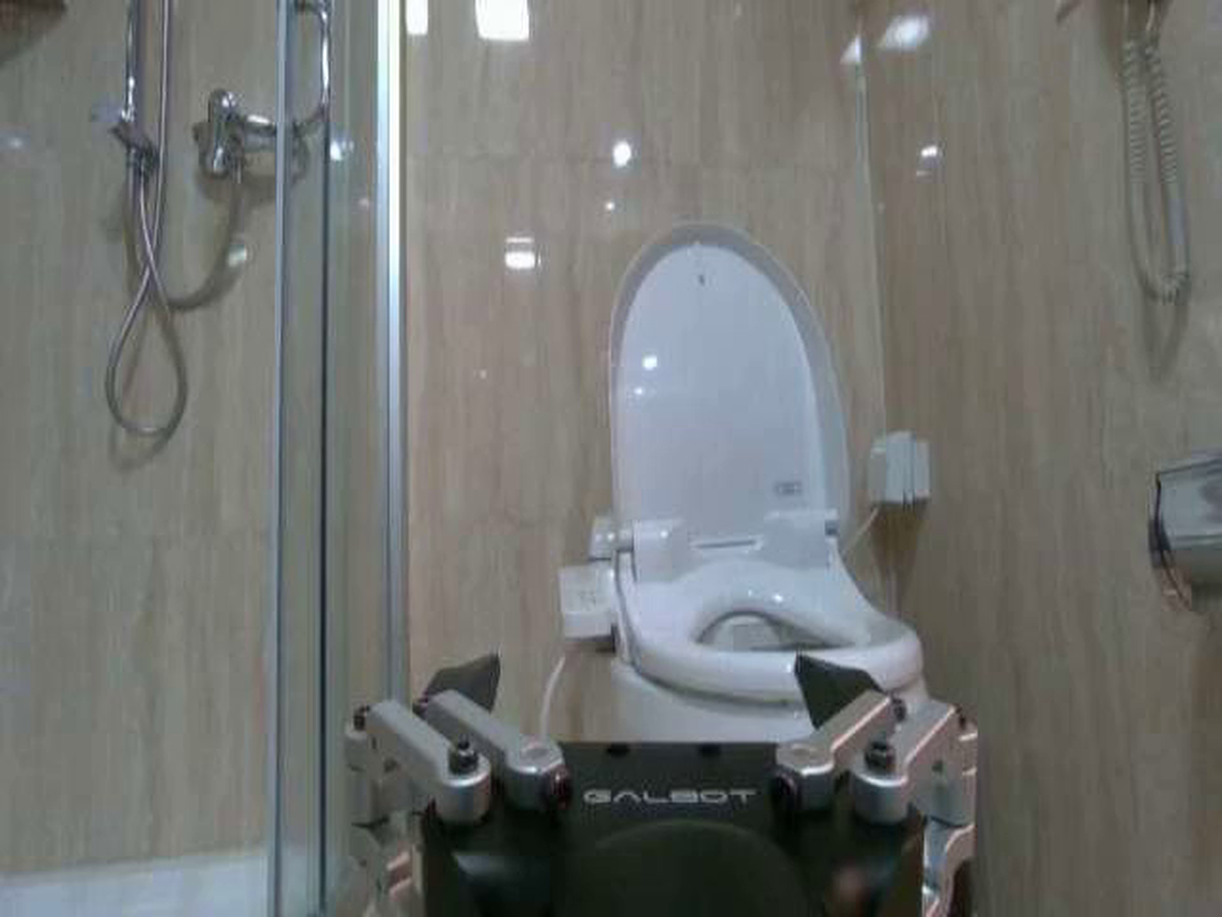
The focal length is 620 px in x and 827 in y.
Side to side, the width of the toilet lid at pixel (728,419) is about 15 in.
